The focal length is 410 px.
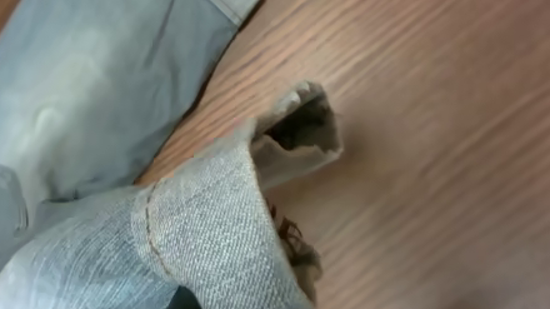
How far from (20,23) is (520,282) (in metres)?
0.51

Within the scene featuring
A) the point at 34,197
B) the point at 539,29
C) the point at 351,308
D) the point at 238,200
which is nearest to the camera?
the point at 238,200

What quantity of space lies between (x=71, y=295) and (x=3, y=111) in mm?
404

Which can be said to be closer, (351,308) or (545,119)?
(545,119)

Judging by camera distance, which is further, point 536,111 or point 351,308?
point 351,308

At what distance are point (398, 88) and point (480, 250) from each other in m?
0.14

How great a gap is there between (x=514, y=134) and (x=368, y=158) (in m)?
0.10

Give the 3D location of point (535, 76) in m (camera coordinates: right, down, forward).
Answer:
(0.184, -0.056, 0.307)

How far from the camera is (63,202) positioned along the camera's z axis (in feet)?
1.30

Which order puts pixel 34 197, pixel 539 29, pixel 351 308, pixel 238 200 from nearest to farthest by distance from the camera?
pixel 238 200 → pixel 539 29 → pixel 351 308 → pixel 34 197

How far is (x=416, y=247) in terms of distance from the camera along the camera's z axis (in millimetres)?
332

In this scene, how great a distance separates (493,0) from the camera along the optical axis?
0.31m

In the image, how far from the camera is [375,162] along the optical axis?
334 millimetres

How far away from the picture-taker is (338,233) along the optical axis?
1.127ft

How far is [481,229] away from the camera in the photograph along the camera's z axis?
0.32 m

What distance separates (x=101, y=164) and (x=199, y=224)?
1.126 ft

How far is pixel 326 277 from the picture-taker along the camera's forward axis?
0.35 metres

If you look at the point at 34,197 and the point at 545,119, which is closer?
the point at 545,119

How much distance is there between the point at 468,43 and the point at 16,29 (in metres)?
0.43

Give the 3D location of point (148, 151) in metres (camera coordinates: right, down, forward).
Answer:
(-0.121, -0.002, 0.375)

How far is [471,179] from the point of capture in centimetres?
32.1

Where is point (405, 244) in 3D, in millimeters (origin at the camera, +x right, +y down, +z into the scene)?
(101, 70, 334)

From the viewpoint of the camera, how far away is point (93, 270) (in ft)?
0.31
